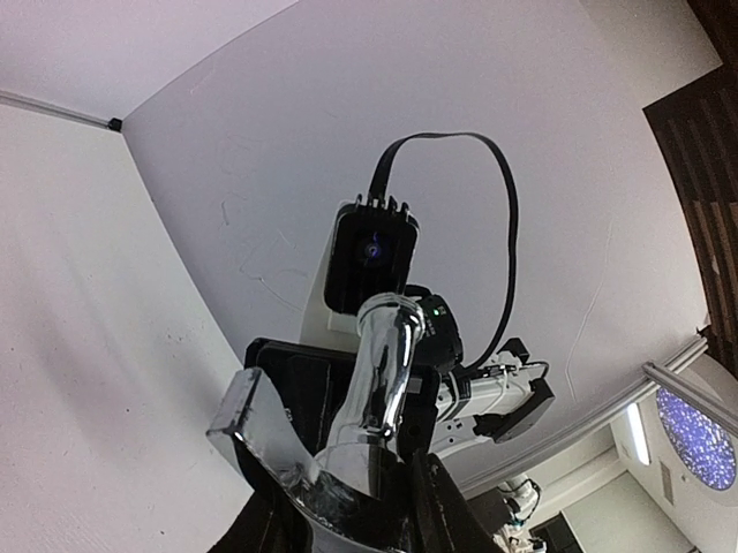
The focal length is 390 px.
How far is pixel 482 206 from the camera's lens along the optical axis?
26.67 inches

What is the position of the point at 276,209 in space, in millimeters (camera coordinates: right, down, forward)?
(-151, -110, 700)

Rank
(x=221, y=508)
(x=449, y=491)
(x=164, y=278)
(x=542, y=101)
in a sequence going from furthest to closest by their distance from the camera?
(x=542, y=101) → (x=164, y=278) → (x=221, y=508) → (x=449, y=491)

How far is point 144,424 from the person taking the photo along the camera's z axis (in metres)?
0.40

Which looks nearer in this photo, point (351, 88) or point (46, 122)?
point (46, 122)

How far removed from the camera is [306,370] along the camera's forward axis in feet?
0.55

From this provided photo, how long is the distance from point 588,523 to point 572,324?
19.312 feet

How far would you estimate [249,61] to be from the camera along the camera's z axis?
668 mm

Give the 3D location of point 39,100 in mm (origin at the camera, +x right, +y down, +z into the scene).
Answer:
(-517, -273, 448)

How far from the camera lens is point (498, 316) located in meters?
0.70

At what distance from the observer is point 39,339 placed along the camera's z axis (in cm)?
30.9

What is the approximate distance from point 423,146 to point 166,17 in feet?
1.64

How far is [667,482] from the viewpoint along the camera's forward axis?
327.4 centimetres

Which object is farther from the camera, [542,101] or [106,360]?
[542,101]

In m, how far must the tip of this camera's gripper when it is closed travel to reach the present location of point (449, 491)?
0.03

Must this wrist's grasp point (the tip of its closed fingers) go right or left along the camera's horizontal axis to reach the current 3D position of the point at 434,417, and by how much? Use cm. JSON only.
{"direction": "right", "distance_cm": 3.9}

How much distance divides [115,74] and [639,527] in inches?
256.19

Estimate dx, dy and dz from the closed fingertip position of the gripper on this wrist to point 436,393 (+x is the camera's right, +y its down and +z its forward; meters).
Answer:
(0.040, 0.013, 0.103)

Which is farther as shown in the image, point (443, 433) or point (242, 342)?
point (242, 342)

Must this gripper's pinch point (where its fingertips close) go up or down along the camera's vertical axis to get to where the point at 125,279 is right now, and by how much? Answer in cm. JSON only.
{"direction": "up", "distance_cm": 3.7}

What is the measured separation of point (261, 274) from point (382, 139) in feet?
1.08

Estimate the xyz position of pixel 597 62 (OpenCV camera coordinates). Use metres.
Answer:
(0.486, -0.421, 0.621)

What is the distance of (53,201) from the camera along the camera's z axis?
0.41 meters

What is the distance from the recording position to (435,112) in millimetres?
662

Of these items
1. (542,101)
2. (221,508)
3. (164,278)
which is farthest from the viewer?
(542,101)

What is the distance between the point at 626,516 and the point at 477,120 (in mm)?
6130

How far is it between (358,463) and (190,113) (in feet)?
2.53
